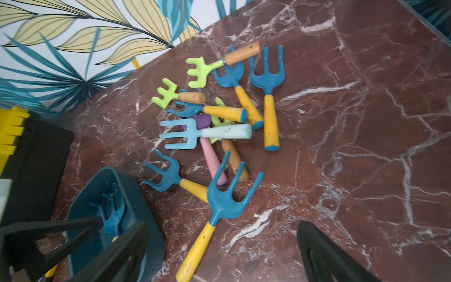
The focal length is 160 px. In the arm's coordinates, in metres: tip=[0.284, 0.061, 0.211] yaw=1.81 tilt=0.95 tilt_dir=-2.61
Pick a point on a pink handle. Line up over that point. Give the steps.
Pink handle: pixel (212, 159)
Where the gripper would land: (267, 221)
Gap right in the picture ≈ -0.091 m
Gap up in the picture ≈ 0.103 m
Picture right, in the arm's axes = (cos(yaw), sin(yaw)) = (cos(1.81), sin(1.81)) = (-0.237, 0.972)
Picture up, in the arm's axes = (-sin(yaw), cos(yaw)) = (-0.972, -0.237)
Move = gap right × picture right + gap up × picture up = -0.091 × (-0.237, 0.972) + 0.103 × (-0.972, -0.237) = (-0.079, -0.113) m
Goal = tip + move = (0.284, 0.061) + (-0.079, -0.113) = (0.205, -0.052) m
Length of the move = √((-0.079)² + (-0.113)²) = 0.138 m
Lined up before moving (within 0.02 m)? 0.138 ≥ 0.02, so no
